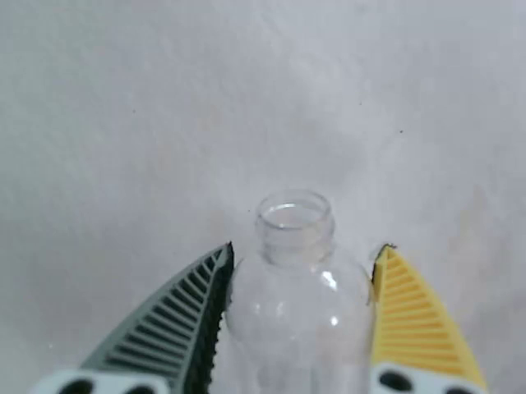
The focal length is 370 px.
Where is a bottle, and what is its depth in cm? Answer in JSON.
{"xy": [300, 311], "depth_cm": 10.6}
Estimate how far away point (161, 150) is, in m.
0.15
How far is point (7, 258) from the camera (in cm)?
15.9
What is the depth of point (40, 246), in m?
0.16
